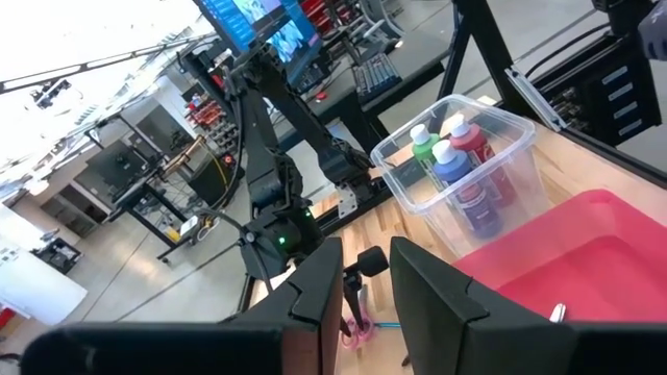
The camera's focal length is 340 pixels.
Query: Pick the farther one: the point at (x=593, y=78) or the point at (x=428, y=41).
Result: the point at (x=428, y=41)
Query: Estimate the true distance between the point at (x=428, y=41) and the point at (x=102, y=65).
Result: 4.682 metres
Query: How far from the camera would you say the point at (x=337, y=107) is?
Result: 1.130 metres
